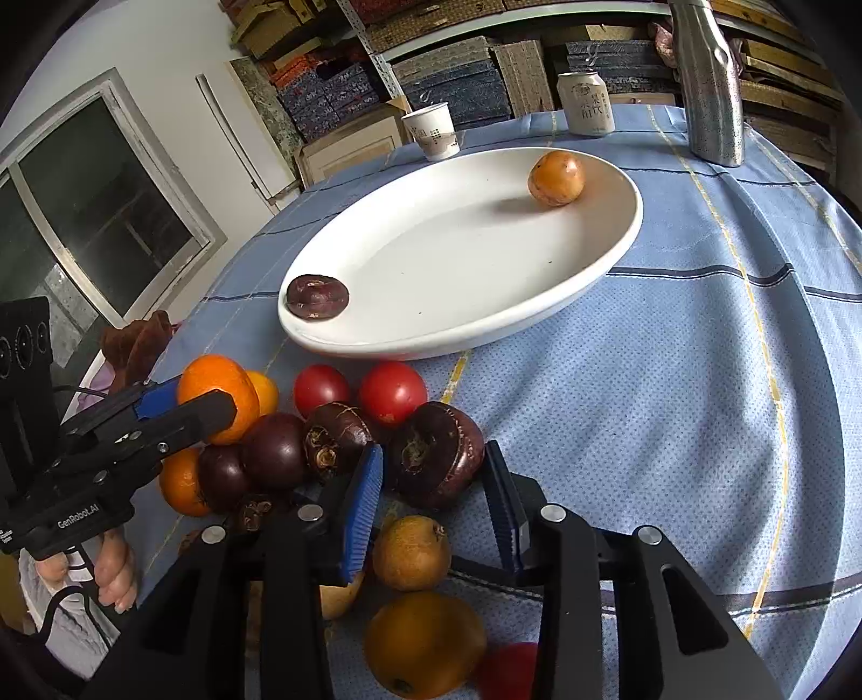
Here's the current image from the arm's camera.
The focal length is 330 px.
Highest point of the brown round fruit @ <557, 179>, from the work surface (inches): 1.7
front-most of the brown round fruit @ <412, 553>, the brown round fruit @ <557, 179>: brown round fruit @ <412, 553>
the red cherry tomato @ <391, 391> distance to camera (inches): 5.3
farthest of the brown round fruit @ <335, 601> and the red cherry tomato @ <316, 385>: red cherry tomato
